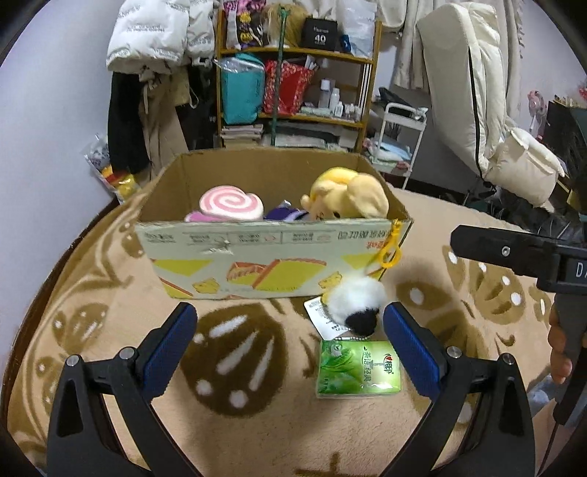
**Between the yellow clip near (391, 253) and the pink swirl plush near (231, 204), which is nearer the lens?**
the yellow clip

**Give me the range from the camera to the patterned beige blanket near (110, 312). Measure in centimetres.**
20.5 centimetres

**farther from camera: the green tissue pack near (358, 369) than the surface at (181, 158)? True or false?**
false

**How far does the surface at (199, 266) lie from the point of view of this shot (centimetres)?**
19.0 centimetres

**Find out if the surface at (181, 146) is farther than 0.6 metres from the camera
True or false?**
true

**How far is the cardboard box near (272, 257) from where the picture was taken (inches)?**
7.6 inches

